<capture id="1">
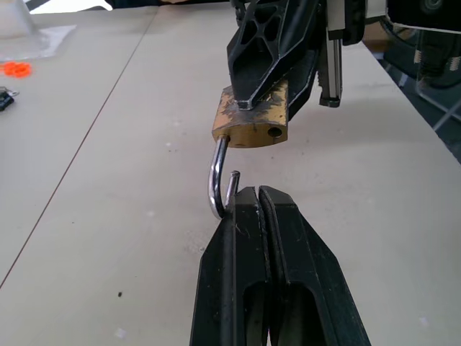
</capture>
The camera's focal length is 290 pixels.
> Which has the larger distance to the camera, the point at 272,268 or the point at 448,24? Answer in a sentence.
Comparing how far the point at 272,268 and the point at 448,24 are from the camera, the farther is the point at 448,24.
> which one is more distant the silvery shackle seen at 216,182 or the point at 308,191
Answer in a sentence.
Of the two, the silvery shackle seen at 216,182 and the point at 308,191, the farther is the point at 308,191.
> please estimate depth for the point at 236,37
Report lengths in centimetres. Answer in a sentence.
From the lens, the point at 236,37 is about 10.5 centimeters away.
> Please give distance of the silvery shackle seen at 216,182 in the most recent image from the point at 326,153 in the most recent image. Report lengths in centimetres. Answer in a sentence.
Measured in 3D, the distance from the silvery shackle seen at 216,182 in the most recent image to the point at 326,153 in the most recent image is 20.9 centimeters.
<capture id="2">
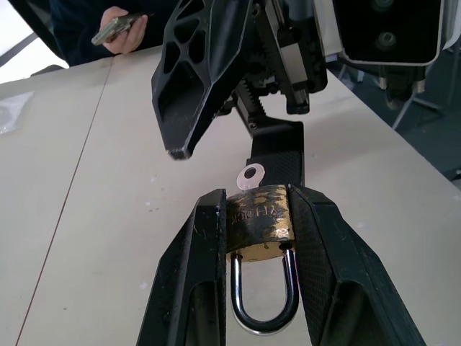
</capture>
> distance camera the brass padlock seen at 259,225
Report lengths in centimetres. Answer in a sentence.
The camera is separated from the brass padlock seen at 259,225 by 8.8 centimeters.
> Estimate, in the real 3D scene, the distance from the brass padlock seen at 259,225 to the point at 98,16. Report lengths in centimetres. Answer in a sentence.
The brass padlock seen at 259,225 and the point at 98,16 sit about 77.9 centimeters from each other.
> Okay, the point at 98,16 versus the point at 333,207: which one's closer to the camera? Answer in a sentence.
Comparing the point at 98,16 and the point at 333,207, the smaller distance from the camera belongs to the point at 333,207.
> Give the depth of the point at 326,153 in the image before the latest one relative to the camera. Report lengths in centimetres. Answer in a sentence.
The distance from the camera to the point at 326,153 in the image before the latest one is 27.4 centimeters.
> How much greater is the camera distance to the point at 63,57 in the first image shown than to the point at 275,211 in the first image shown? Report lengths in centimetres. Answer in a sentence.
With the point at 275,211 in the first image shown set to zero depth, the point at 63,57 in the first image shown sits at 40.6 centimeters.
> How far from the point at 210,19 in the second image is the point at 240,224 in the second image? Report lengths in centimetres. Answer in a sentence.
The point at 240,224 in the second image and the point at 210,19 in the second image are 6.5 centimeters apart.
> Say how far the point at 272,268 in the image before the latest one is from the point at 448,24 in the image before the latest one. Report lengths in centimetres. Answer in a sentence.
In the real scene, the point at 272,268 in the image before the latest one and the point at 448,24 in the image before the latest one are separated by 12.5 centimeters, point to point.
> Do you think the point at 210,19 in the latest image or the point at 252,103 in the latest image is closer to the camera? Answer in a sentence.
Of the point at 210,19 in the latest image and the point at 252,103 in the latest image, the shallower in depth is the point at 210,19 in the latest image.
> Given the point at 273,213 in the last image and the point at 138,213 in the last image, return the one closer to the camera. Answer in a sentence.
Measured from the camera, the closer of the point at 273,213 in the last image and the point at 138,213 in the last image is the point at 273,213 in the last image.
